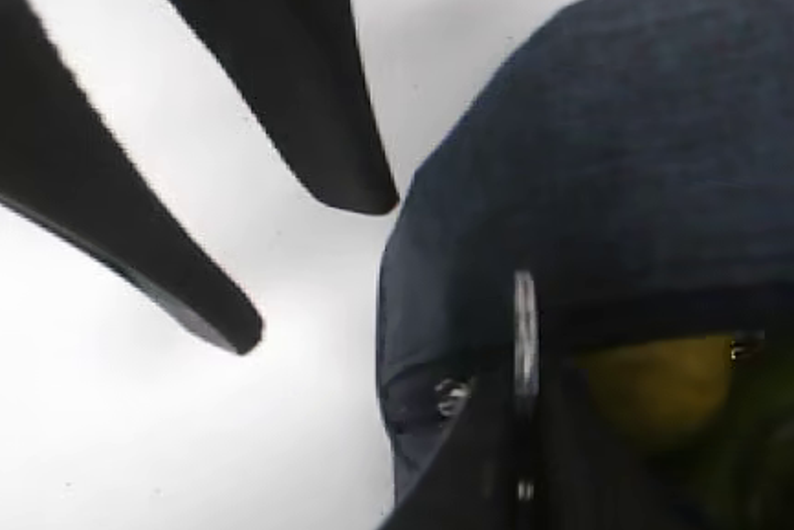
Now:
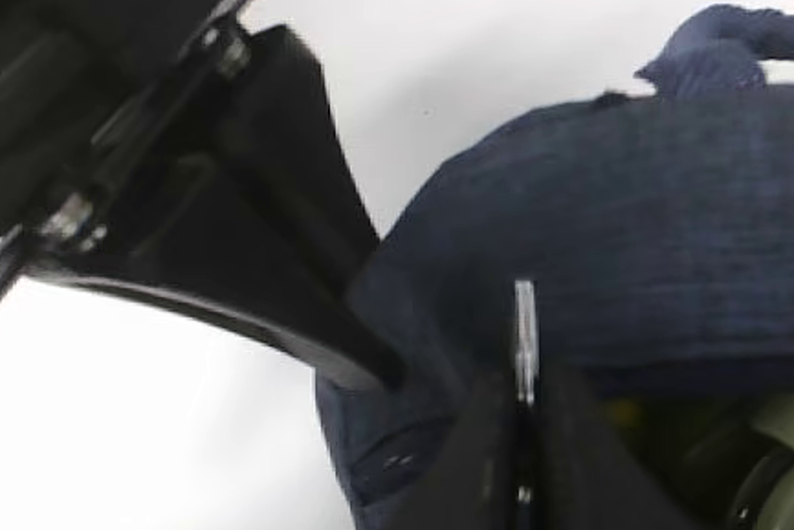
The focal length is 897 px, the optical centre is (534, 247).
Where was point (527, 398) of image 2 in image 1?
on the gripper
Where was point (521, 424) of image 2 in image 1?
on the gripper
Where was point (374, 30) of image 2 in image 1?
out of view
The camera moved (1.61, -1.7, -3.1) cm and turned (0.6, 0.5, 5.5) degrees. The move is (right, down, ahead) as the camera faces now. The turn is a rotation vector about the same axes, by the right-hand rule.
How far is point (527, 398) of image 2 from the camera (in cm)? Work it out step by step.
Match in image 1: it moves with the camera, so can't triangulate
Depth by eye ≈ 10.8 cm
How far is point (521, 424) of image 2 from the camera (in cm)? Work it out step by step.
Match in image 1: it moves with the camera, so can't triangulate
Depth by eye ≈ 10.5 cm
